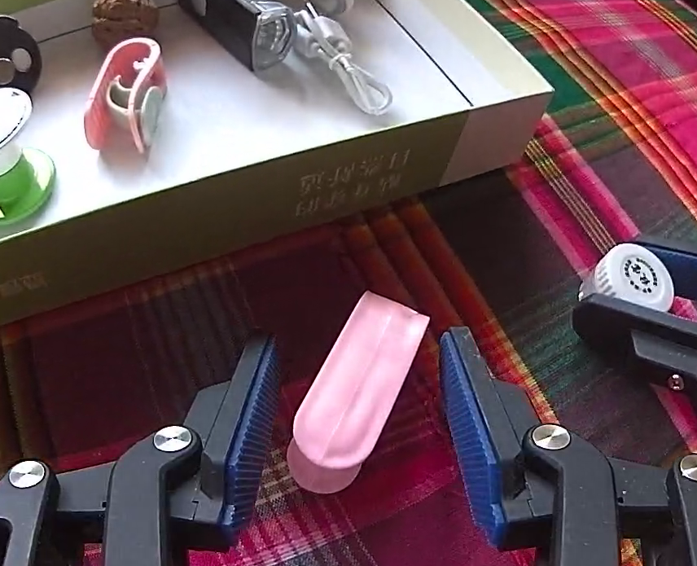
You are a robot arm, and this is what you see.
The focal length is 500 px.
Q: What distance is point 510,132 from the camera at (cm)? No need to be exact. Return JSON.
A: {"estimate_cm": 15}
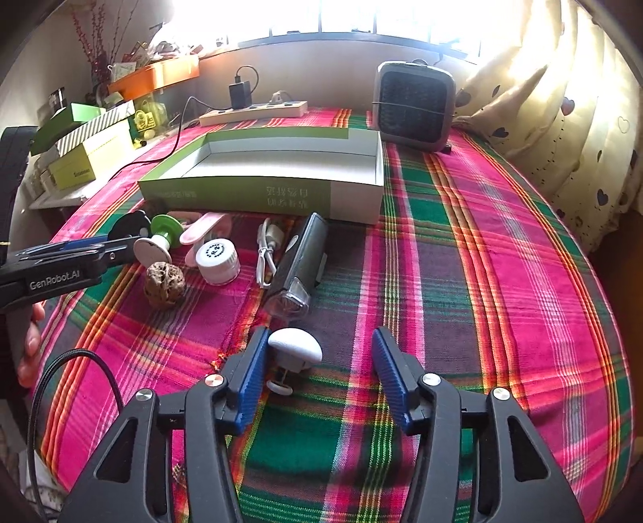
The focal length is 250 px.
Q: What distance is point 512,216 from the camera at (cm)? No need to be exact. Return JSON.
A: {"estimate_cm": 21}
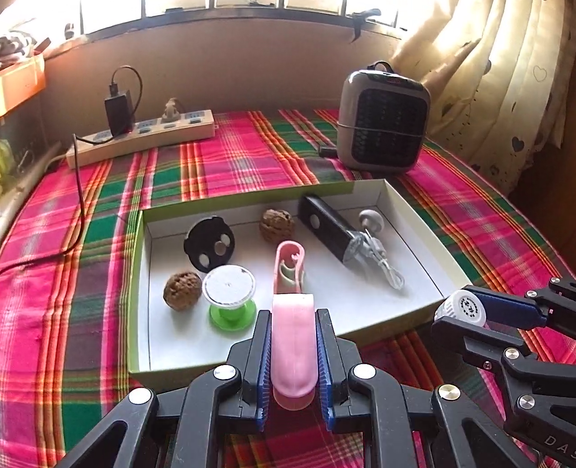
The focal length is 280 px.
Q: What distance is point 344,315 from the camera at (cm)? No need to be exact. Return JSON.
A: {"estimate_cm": 20}
